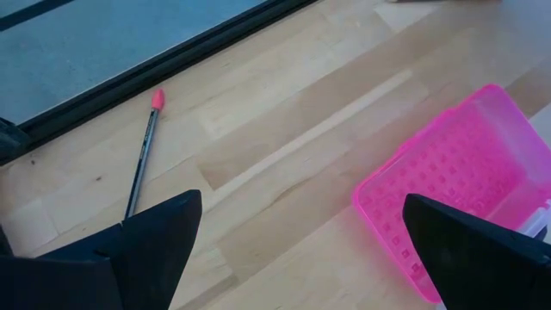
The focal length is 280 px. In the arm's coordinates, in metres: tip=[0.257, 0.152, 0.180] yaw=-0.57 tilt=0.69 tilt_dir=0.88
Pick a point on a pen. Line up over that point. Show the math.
Pen: pixel (142, 159)
Spot straight below the gripper: (271, 237)
Gap right in the image ≈ -0.139 m
Gap up in the image ≈ 0.080 m
Image right, in the arm's axes = (cos(yaw), sin(yaw)) = (cos(-0.57), sin(-0.57)) = (0.842, -0.540)
Image up, in the arm's axes = (-sin(yaw), cos(yaw)) = (0.540, 0.842)
Move = gap right * image right + gap up * image up = -0.139 * (0.842, -0.540) + 0.080 * (0.540, 0.842) = (-0.074, 0.142) m
New position = tip + move = (0.257, 0.152) + (-0.074, 0.142) = (0.183, 0.294) m
Length of the move = sqrt((-0.074)^2 + 0.142^2) = 0.160 m
Lined up before moving (within 0.02 m)? 0.160 >= 0.02, so no
